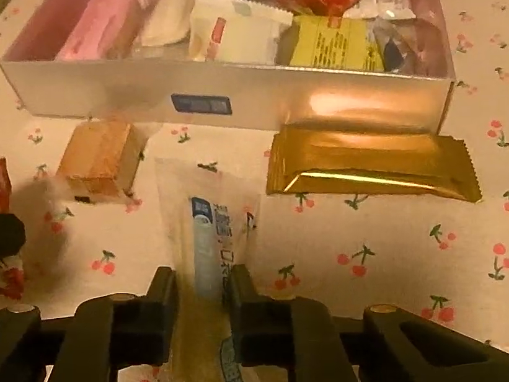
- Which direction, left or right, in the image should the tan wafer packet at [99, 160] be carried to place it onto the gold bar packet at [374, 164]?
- Right.
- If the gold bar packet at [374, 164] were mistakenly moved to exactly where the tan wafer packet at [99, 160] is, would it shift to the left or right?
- Left.
